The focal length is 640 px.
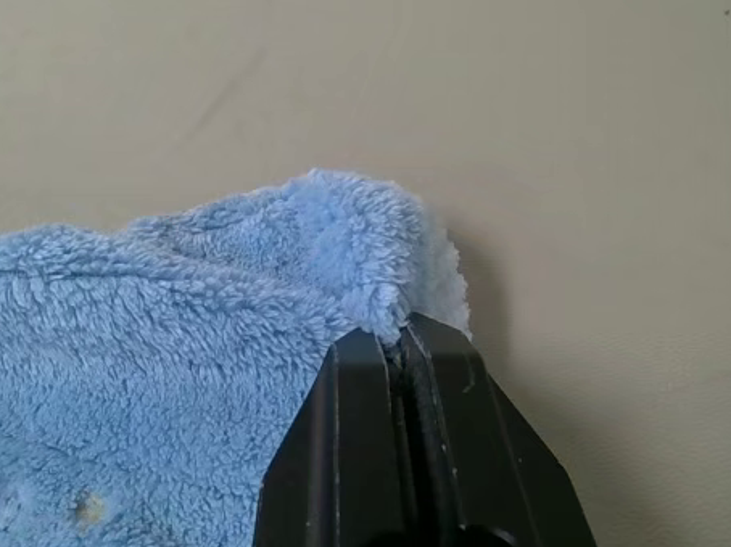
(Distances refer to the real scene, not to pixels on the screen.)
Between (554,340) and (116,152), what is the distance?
0.398 feet

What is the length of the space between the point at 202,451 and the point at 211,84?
0.122 metres

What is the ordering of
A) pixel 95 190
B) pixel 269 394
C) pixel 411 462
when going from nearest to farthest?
pixel 411 462 < pixel 269 394 < pixel 95 190

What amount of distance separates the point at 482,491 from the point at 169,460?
53 millimetres

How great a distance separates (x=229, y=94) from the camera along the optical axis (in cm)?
17.9

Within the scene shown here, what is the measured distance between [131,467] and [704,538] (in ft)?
0.295

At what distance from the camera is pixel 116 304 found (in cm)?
10.1

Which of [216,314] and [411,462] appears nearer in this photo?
[411,462]

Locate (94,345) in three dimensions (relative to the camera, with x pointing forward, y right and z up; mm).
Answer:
(101, -45, -12)

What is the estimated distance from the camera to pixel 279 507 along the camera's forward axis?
6.3 cm

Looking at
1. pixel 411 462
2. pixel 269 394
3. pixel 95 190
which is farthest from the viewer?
pixel 95 190

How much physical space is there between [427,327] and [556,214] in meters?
0.065

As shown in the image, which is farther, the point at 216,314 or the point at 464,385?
the point at 216,314

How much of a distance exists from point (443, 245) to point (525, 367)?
2.7 centimetres

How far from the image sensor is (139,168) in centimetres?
16.2

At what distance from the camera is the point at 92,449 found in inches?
3.80

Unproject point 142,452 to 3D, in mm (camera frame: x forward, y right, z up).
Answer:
(95, -35, -28)

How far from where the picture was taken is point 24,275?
0.104m

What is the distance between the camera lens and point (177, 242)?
115 mm

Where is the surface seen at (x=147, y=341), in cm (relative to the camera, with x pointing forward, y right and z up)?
(10.0, -3.5, -1.1)

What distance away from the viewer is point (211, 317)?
0.100 m

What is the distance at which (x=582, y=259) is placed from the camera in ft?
0.432

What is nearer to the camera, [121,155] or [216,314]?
[216,314]
